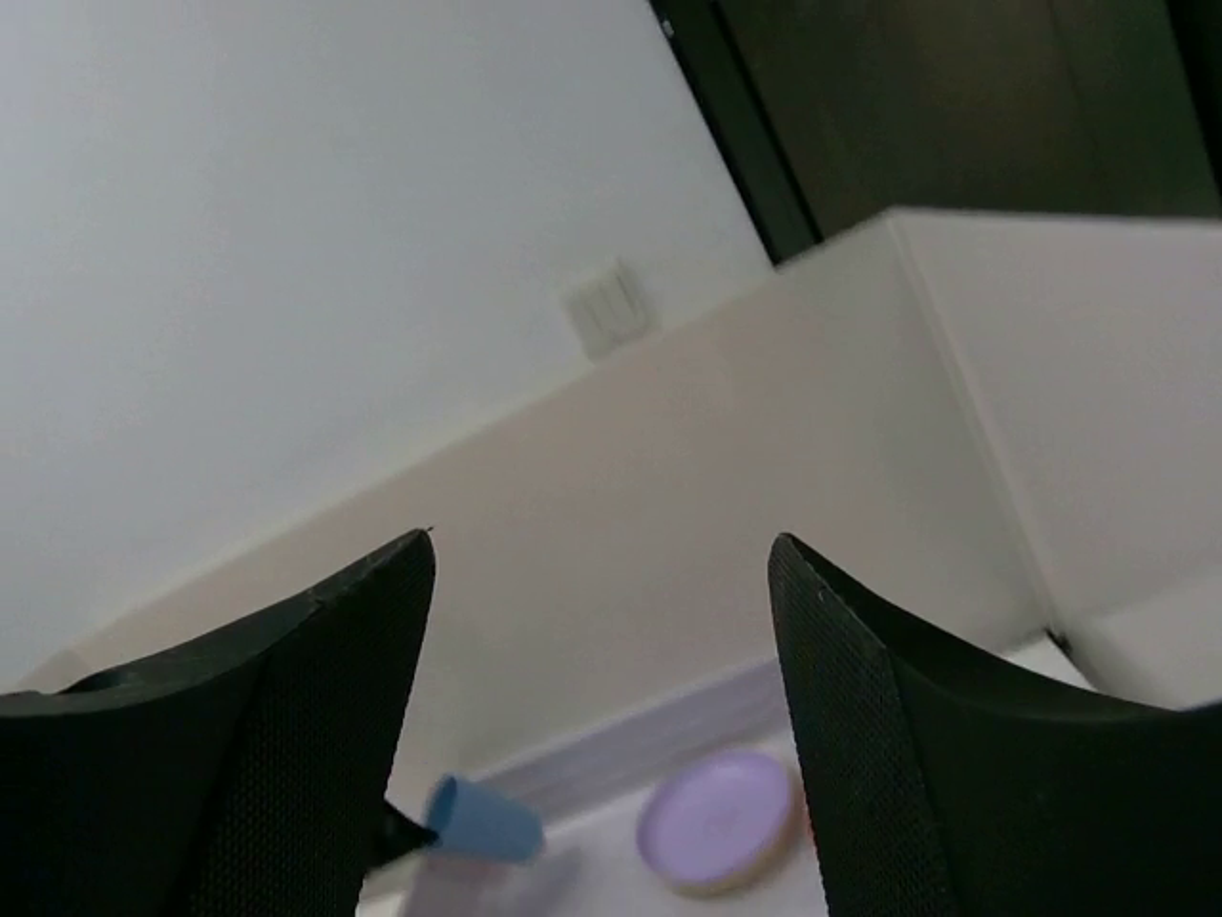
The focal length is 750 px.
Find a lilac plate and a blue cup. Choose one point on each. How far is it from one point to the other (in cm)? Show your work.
Lilac plate: at (711, 826), depth ≈ 88.3 cm
Blue cup: at (478, 822), depth ≈ 87.4 cm
Difference in the image plane ≈ 27.4 cm
Depth difference = 88.3 - 87.4 = 0.9 cm
Distance = sqrt(difference in the image plane^2 + depth difference^2) = sqrt(27.4^2 + 0.9^2) = 27.4 cm
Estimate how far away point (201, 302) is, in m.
0.901
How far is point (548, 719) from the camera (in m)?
1.019
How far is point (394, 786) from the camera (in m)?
1.065
